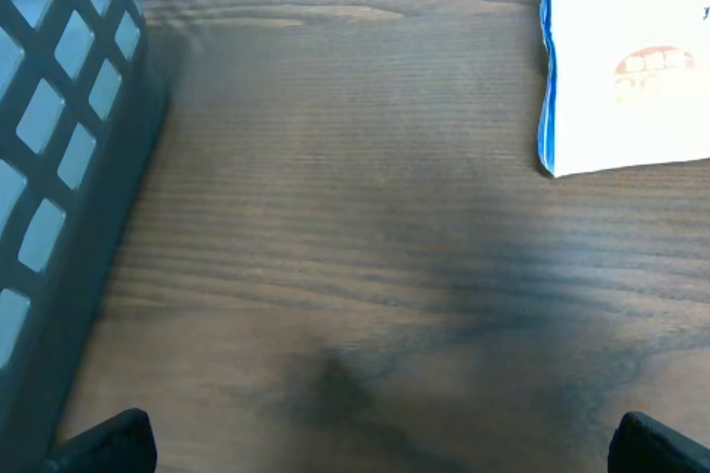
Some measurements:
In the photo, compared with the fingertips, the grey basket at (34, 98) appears higher.
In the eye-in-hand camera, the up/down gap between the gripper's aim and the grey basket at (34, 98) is 2.1 inches up.
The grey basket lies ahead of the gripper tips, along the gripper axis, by 3.9 inches.
